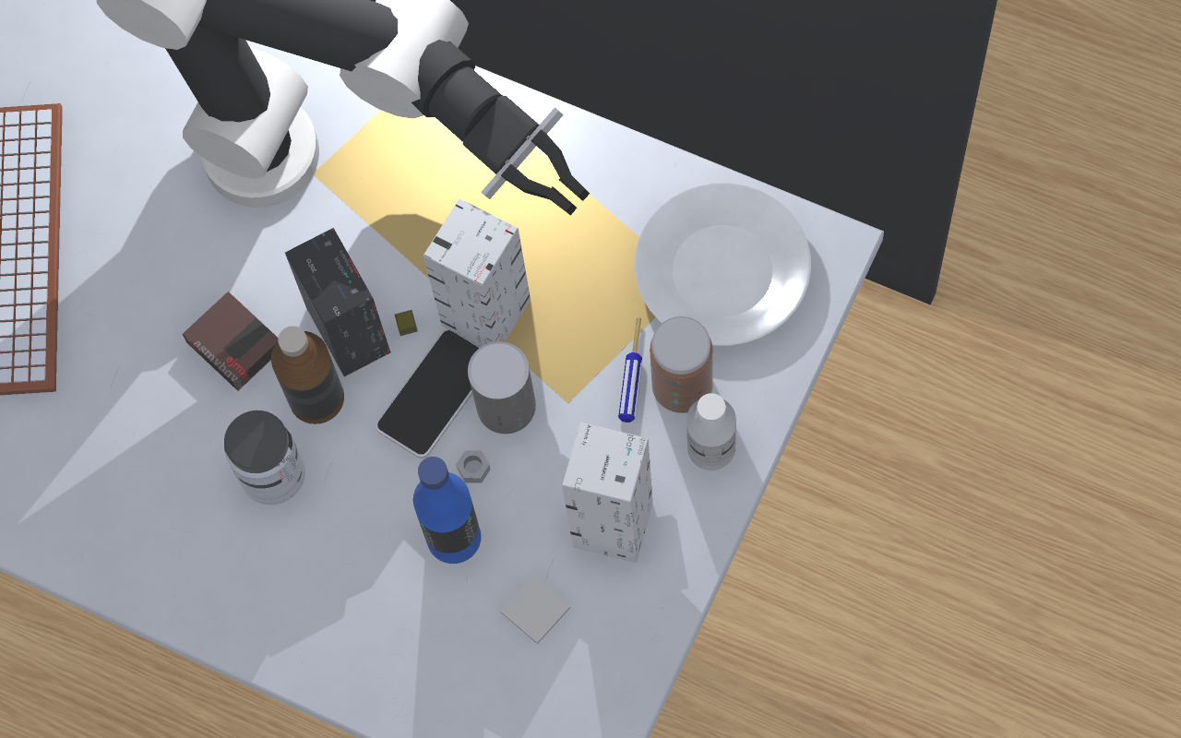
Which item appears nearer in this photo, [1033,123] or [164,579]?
[164,579]

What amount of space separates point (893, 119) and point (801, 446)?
606 mm

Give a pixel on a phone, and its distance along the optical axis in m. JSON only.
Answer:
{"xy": [430, 396], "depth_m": 2.881}

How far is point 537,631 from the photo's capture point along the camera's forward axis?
9.128ft

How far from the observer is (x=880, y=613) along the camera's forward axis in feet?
11.980

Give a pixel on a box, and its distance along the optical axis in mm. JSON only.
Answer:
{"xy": [232, 340], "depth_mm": 2893}

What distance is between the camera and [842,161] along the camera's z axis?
3513 mm

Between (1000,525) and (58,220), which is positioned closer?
(58,220)

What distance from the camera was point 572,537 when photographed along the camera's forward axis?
109.56 inches

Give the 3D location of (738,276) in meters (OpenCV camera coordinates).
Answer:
(0.168, -0.105, 2.920)

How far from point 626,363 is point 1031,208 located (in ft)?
3.902

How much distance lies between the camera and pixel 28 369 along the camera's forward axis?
290.4cm

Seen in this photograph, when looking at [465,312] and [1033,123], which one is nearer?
[465,312]

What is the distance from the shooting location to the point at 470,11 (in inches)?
142.42

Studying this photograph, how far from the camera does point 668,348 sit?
108.45 inches

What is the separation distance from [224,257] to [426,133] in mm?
276

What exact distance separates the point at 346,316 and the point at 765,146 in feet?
3.248

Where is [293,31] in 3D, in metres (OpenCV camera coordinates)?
(-0.309, -0.352, 2.690)

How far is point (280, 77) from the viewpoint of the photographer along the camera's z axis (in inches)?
112.89
